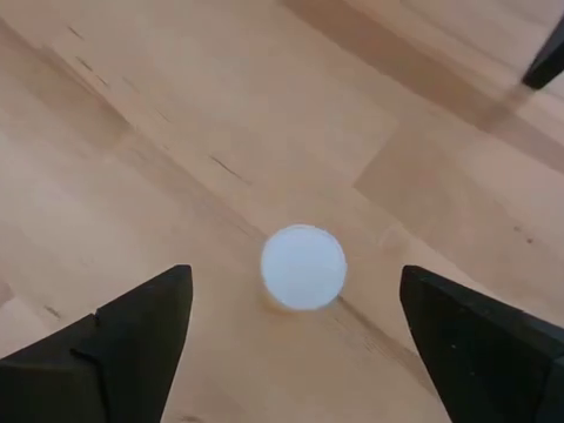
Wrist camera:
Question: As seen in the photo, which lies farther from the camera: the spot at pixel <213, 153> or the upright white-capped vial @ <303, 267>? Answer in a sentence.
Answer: Checking the spot at pixel <213, 153> against the upright white-capped vial @ <303, 267>, the farther from the camera turns out to be the spot at pixel <213, 153>.

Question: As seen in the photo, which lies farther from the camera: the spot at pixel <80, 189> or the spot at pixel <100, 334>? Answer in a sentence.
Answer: Checking the spot at pixel <80, 189> against the spot at pixel <100, 334>, the farther from the camera turns out to be the spot at pixel <80, 189>.

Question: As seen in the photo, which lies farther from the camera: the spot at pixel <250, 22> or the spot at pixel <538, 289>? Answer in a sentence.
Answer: Checking the spot at pixel <250, 22> against the spot at pixel <538, 289>, the farther from the camera turns out to be the spot at pixel <250, 22>.

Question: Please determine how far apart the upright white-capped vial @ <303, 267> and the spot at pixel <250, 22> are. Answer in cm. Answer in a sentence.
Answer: A straight line from the upright white-capped vial @ <303, 267> to the spot at pixel <250, 22> would be 16.3 cm long.

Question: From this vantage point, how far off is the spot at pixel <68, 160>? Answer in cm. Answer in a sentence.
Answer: In this image, the depth of the spot at pixel <68, 160> is roughly 18.3 cm.

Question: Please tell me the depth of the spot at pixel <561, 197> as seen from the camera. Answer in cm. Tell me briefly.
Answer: The spot at pixel <561, 197> sits 19.7 cm from the camera.

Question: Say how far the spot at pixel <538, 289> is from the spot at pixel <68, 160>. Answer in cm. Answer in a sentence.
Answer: Measured in 3D, the distance from the spot at pixel <538, 289> to the spot at pixel <68, 160> is 23.4 cm.

